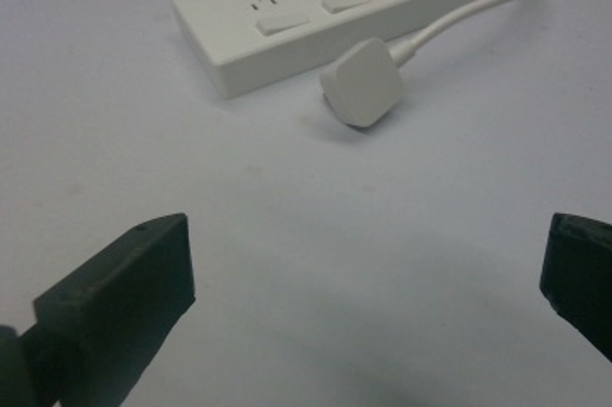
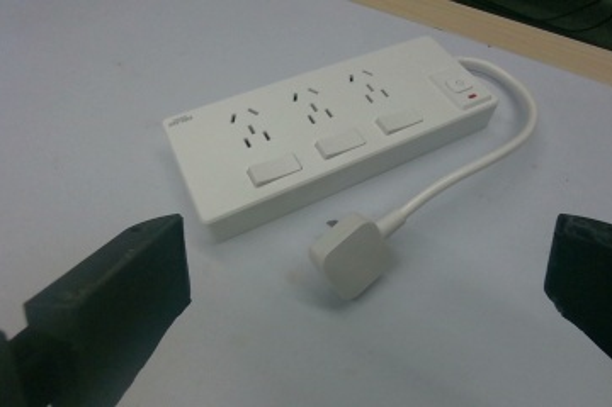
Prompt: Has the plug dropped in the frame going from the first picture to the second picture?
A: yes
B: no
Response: A: yes

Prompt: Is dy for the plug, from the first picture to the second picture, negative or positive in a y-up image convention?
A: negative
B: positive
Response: A: negative

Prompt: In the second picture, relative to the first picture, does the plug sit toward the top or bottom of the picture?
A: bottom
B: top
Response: A: bottom

